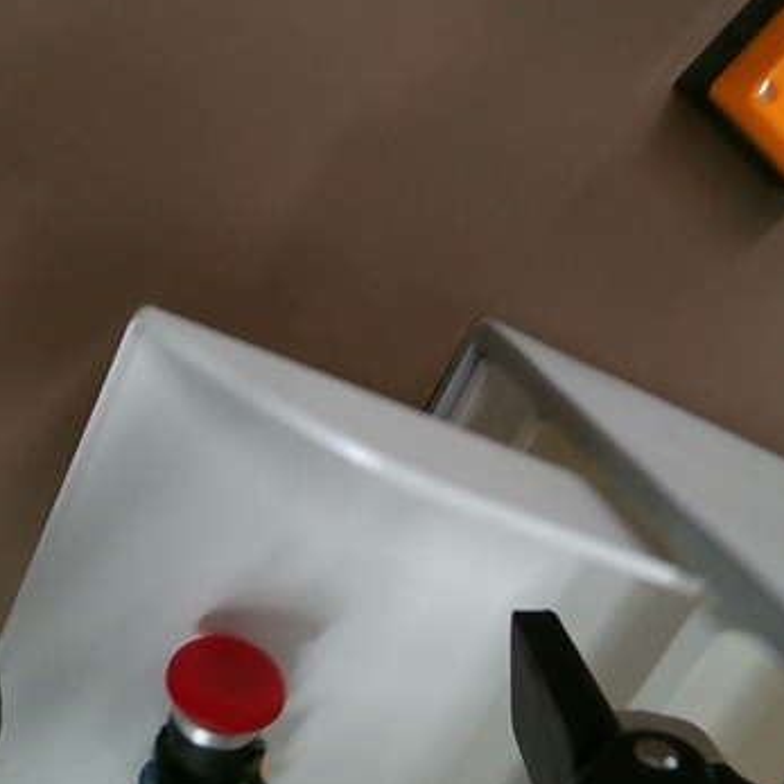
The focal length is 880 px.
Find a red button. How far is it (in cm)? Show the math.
Location: (224, 685)
Edge pixels: (172, 659), (279, 713)
Size in pixels = √((279 − 172)² + (713 − 659)²) = 120 px
Actual size ≈ 3.8 cm
Distance from the camera = focal length × actual size ÷ size in pixels = 880 × 3.8 ÷ 120 = 27.9 cm
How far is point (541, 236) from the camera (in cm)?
42.0
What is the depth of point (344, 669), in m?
0.303
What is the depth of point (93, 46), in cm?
37.5
